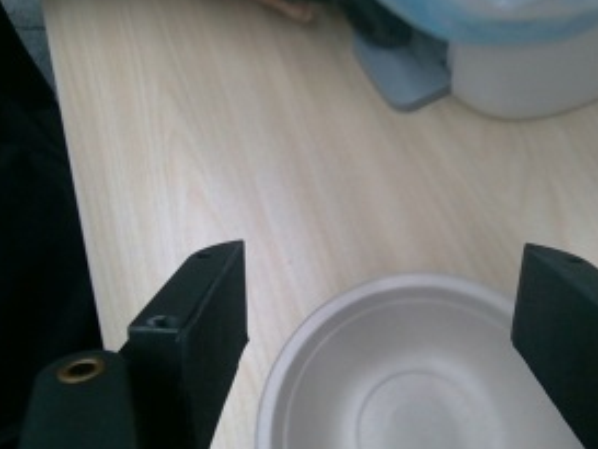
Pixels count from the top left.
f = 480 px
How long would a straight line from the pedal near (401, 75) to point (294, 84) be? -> Looks like 6.8cm.
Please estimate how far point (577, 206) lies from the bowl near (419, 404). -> It's about 13.3cm.
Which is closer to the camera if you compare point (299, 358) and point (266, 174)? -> It's point (299, 358).
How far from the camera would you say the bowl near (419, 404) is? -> 22.2cm from the camera.
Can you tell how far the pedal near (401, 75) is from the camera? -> I'd say 27.6cm.
